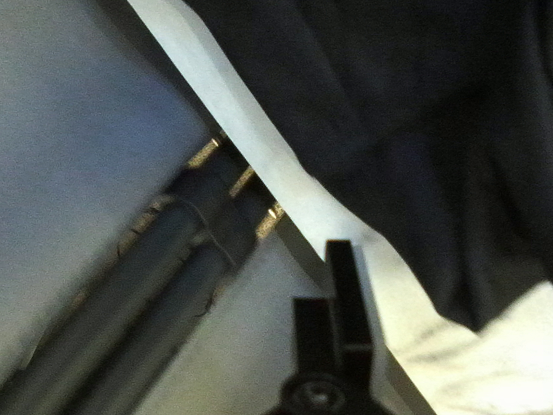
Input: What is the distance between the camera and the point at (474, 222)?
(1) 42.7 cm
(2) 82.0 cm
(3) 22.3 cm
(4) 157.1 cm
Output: (3)
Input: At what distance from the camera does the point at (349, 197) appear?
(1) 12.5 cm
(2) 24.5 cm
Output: (2)
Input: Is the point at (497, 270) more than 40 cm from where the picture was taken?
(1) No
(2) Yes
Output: (1)
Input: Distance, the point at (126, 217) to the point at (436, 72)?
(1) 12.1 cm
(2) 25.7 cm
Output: (1)
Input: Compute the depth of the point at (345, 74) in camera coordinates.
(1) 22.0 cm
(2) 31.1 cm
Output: (1)
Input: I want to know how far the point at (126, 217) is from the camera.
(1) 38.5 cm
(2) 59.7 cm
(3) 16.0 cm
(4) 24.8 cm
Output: (4)
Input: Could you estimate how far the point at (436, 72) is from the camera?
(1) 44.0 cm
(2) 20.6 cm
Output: (2)
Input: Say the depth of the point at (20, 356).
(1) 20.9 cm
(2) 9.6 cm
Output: (1)
